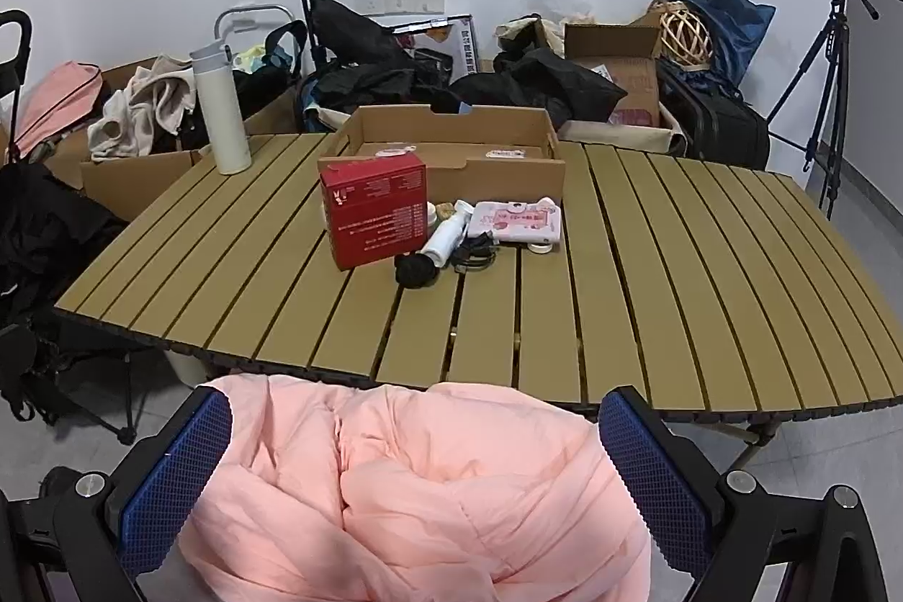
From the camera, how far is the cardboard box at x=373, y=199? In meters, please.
0.423 m
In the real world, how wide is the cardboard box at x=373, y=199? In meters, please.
0.103 m
